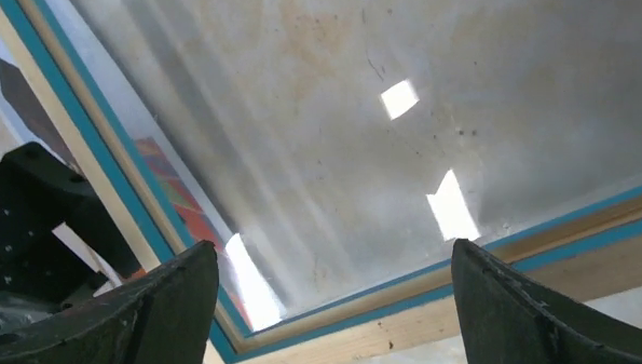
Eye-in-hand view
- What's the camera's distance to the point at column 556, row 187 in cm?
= 16.9
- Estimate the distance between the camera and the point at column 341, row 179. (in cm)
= 24.3
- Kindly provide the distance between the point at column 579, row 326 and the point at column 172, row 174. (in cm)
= 32.5
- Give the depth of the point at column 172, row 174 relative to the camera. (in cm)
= 36.0
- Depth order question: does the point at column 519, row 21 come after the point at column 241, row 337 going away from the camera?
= no
